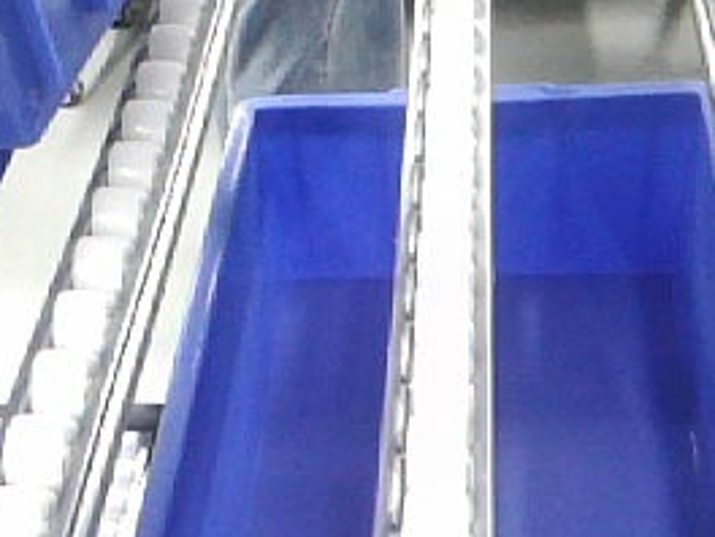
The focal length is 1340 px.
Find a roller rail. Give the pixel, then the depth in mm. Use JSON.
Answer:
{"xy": [445, 226], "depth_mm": 560}

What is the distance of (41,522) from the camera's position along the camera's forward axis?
443 mm

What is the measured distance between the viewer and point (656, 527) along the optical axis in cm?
87.6

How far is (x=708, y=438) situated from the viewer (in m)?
0.921

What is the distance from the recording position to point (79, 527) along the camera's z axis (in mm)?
469

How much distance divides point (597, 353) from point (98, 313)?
54.5 cm

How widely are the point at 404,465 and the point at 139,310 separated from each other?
6.01 inches

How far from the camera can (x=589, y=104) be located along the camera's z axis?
99.7cm

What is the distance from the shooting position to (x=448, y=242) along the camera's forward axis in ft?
1.807

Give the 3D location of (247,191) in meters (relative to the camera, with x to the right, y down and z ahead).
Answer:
(-0.086, -0.061, 1.060)

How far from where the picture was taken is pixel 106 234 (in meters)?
0.575

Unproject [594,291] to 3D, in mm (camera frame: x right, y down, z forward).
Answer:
(184, 18, 1057)

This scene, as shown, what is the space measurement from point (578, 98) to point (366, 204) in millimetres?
197

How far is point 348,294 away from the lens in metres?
1.115
